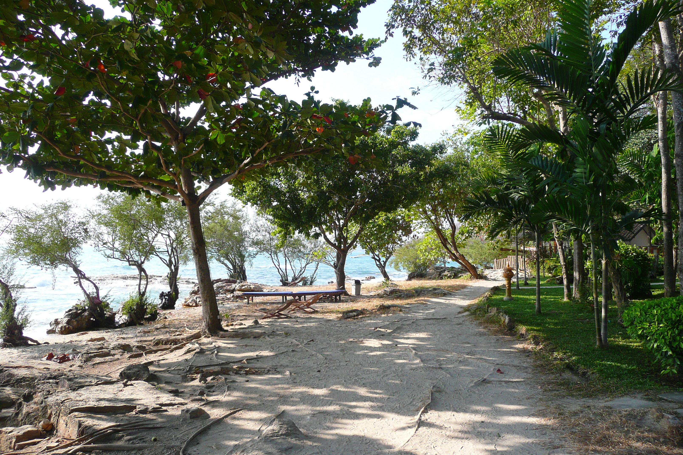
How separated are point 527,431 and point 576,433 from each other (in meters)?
0.37

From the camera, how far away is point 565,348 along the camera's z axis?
17.5 ft

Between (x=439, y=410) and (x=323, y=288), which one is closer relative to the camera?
(x=439, y=410)

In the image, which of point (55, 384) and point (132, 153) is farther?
point (132, 153)

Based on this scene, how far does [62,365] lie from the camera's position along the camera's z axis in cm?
569

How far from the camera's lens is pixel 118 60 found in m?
4.20

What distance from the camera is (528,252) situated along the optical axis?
21.3 m

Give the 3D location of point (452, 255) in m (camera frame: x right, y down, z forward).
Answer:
(6.14, 1.56, 20.47)

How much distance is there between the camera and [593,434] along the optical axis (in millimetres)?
3008

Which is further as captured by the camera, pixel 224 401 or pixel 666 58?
pixel 666 58

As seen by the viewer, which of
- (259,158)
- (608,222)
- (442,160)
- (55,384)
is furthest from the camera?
(442,160)

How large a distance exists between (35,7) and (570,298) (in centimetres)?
1213

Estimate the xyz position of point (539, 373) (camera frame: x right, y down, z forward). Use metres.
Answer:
(2.54, 1.87, 4.75)

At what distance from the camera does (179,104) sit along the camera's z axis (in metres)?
7.11

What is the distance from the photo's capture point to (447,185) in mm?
15523

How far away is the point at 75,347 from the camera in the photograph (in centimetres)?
736

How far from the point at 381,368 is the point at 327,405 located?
4.78ft

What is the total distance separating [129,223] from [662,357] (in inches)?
563

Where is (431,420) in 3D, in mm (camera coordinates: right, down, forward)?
(875, 1870, 3600)

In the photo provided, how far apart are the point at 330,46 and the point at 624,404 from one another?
6871 millimetres

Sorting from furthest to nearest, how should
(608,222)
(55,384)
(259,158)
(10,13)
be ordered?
(259,158) > (608,222) > (55,384) > (10,13)

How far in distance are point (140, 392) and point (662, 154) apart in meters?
7.90

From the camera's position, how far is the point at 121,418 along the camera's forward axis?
3361 mm
